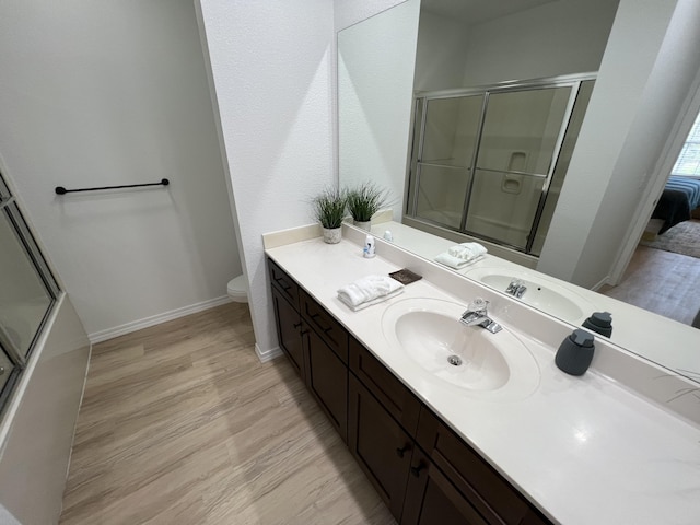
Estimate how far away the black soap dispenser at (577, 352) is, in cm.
79.5
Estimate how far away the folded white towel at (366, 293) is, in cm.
116.0
